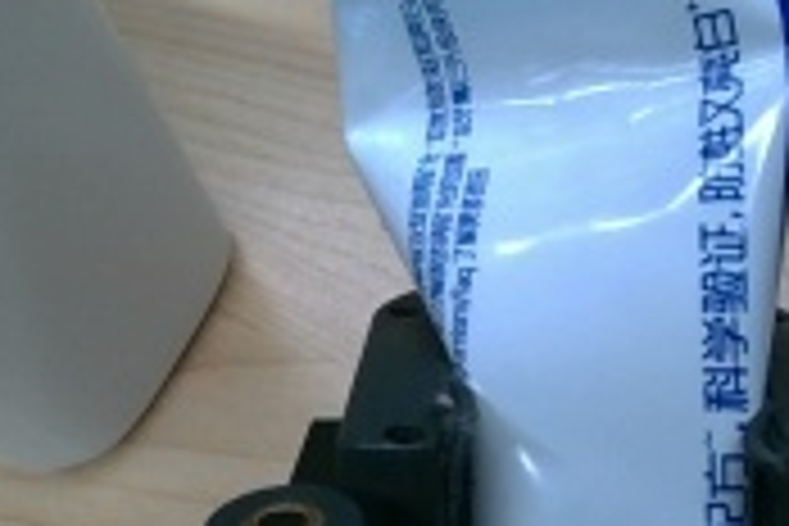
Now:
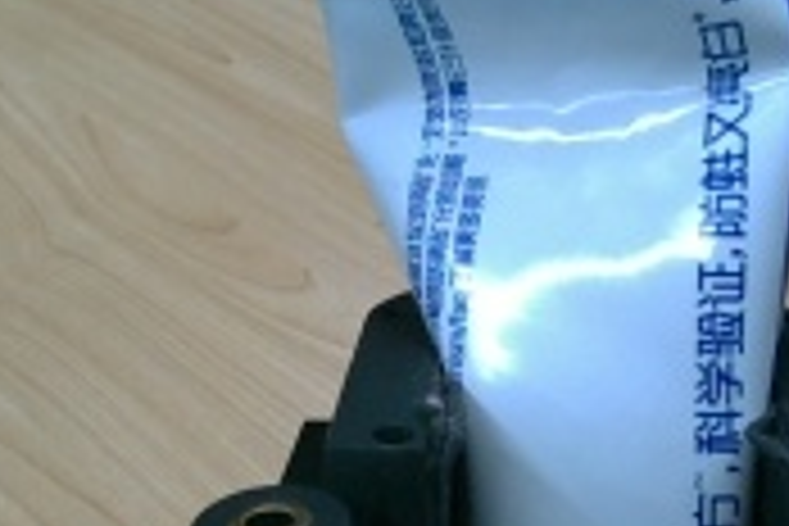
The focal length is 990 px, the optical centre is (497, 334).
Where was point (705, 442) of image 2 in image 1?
moved
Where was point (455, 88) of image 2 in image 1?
moved
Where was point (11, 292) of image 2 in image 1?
out of view
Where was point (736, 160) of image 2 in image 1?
moved
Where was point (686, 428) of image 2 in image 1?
moved
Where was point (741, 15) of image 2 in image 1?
moved
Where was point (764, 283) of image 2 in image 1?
moved
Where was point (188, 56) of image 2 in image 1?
out of view
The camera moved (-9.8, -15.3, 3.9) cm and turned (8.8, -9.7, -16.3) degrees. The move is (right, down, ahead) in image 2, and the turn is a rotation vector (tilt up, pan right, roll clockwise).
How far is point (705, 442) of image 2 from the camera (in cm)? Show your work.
Same point in image 1: it moved, so can't triangulate
Estimated depth: about 8.0 cm
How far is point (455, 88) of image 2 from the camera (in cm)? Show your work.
Same point in image 1: it moved, so can't triangulate
Estimated depth: about 8.1 cm
